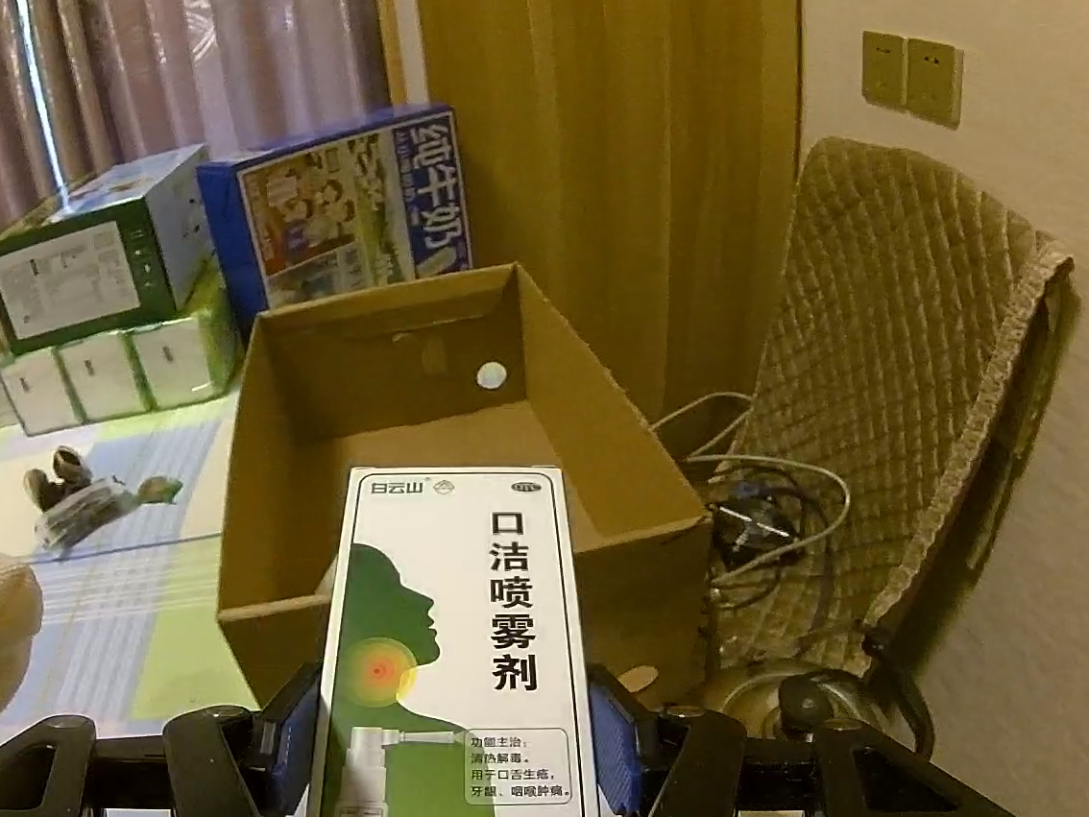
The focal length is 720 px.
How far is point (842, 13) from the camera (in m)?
0.63
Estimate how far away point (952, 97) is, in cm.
51.2
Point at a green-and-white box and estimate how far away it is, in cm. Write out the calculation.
Pixel: (456, 732)
Edges: (325, 664), (585, 679)
Span in the image = √((585 − 325)² + (679 − 664)²) = 260 px
Physical span ≈ 4.9 cm
Depth = focal length × physical span / span in the image = 720 × 4.9 / 260 = 13.6 cm
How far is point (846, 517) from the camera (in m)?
0.77
